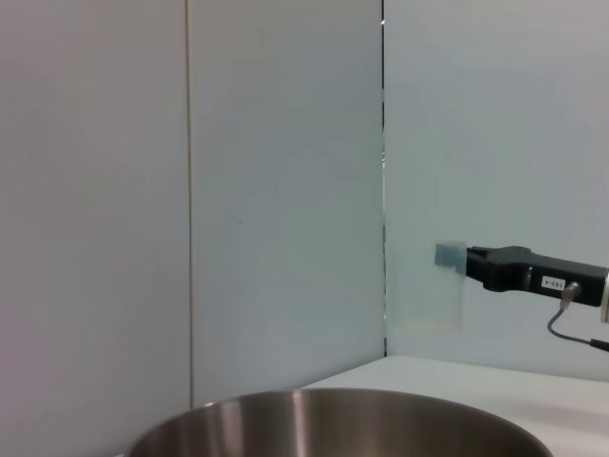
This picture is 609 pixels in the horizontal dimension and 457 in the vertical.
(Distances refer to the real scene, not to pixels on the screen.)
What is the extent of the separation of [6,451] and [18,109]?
26.8 centimetres

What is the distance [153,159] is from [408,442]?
1.178ft

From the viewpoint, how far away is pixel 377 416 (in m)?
0.415

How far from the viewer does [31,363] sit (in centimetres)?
50.6

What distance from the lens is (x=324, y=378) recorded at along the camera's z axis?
2.719ft

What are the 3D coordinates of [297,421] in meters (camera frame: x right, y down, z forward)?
(-0.005, 0.128, 0.417)

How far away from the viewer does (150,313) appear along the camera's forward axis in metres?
0.602

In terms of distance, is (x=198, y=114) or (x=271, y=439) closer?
(x=271, y=439)

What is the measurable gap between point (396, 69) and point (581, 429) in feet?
1.876

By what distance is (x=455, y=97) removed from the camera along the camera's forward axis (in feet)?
2.952

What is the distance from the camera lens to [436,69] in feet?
3.014

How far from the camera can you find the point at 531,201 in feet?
2.748

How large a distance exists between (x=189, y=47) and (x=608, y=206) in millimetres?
539

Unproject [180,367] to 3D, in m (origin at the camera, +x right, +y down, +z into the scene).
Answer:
(-0.125, 0.140, 0.632)

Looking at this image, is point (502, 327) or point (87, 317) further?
point (502, 327)

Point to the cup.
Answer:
(428, 290)

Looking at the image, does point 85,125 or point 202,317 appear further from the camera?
point 202,317

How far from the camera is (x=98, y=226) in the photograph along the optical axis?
0.556 metres
